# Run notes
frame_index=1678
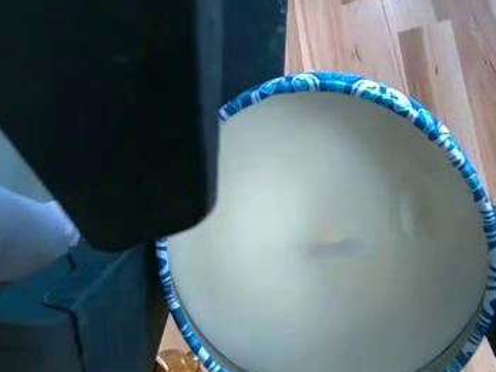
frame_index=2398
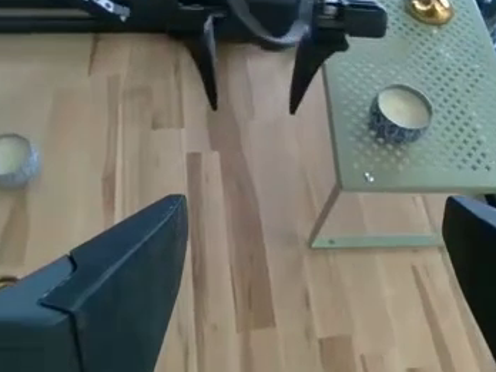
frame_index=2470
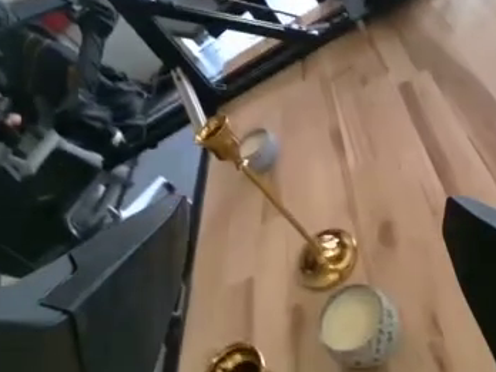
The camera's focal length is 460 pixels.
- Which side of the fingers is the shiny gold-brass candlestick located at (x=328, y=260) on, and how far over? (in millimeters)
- right by 35 millimeters
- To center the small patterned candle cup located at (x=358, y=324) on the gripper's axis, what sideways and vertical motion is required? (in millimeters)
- right by 50 millimeters, then down by 211 millimeters
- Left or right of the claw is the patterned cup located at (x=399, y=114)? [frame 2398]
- right
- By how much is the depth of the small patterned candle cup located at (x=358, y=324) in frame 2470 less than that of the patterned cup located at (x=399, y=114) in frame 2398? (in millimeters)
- 112 millimeters
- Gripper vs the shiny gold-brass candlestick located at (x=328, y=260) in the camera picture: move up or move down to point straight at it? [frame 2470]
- down
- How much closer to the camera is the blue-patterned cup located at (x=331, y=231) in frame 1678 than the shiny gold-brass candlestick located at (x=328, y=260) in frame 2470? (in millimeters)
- 357 millimeters
